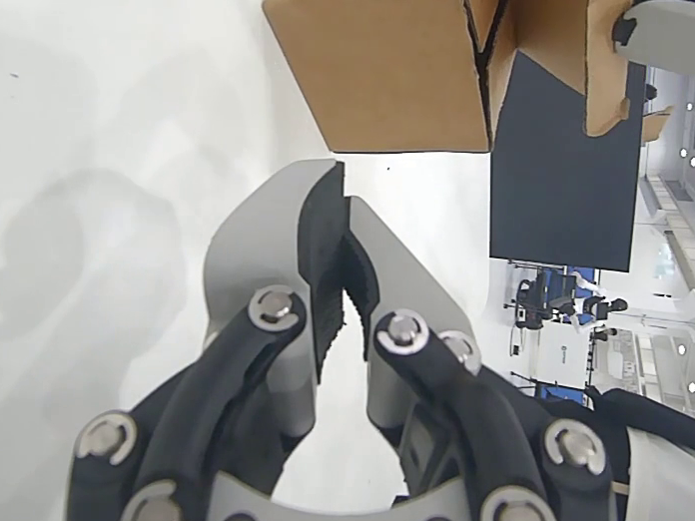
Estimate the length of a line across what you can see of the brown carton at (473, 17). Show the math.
Physical size ≈ 13.4 cm
Edges: (269, 19), (617, 16)
Size in pixels = √((617 − 269)² + (19 − 16)²) = 348 px
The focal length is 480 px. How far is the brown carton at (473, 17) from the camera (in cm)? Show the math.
Distance from the camera = focal length × physical size / size in pixels = 480 × 13.4 / 348 = 18.5 cm
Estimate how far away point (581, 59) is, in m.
0.191
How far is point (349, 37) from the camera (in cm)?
19.2
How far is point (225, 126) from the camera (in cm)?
18.0
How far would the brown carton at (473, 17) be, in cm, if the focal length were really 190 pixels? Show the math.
Distance from the camera = focal length × physical size / size in pixels = 190 × 13.4 / 348 = 7.3 cm
